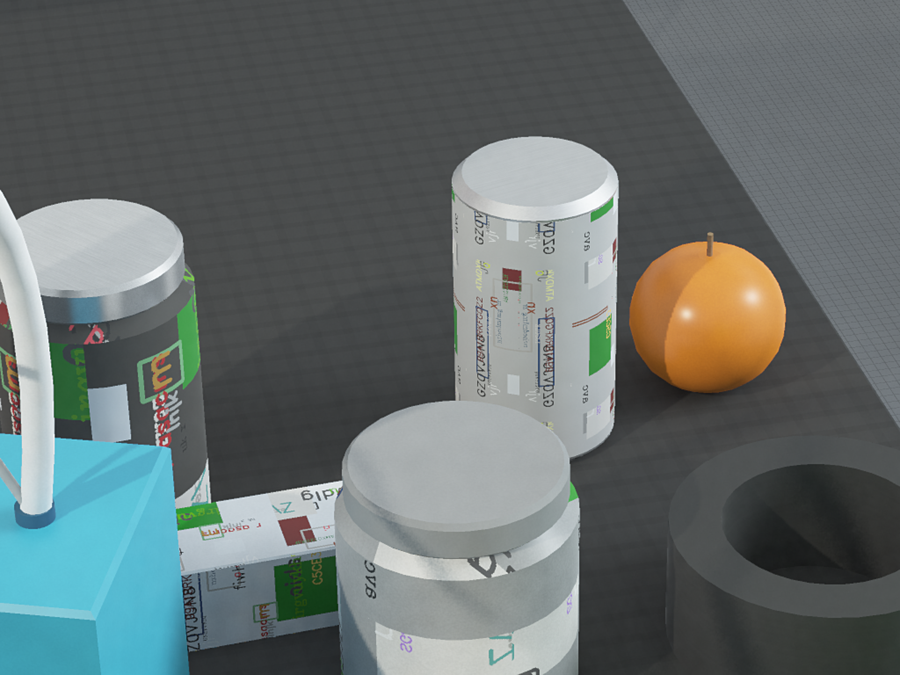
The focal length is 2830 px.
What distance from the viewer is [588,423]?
115.4 centimetres

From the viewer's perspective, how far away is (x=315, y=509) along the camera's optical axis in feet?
3.524

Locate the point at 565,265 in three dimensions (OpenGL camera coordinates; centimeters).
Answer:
(4.5, 2.8, -110.8)

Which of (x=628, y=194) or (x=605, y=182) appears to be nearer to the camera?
(x=605, y=182)

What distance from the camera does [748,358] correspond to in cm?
117.7

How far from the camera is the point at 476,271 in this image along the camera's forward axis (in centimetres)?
111.9

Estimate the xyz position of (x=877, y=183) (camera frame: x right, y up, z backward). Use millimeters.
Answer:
(485, 175, -3211)

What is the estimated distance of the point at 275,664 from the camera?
105.4cm

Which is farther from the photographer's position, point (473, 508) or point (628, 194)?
point (628, 194)

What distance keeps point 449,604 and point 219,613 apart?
121mm

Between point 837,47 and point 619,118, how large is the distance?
7.014 ft

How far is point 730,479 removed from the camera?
1.067m

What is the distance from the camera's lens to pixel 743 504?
3.515 feet

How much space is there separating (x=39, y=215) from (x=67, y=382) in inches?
2.84

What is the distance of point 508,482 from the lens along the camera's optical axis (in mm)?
979

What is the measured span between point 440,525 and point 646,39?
0.592 metres

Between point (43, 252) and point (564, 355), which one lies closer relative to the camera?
point (43, 252)
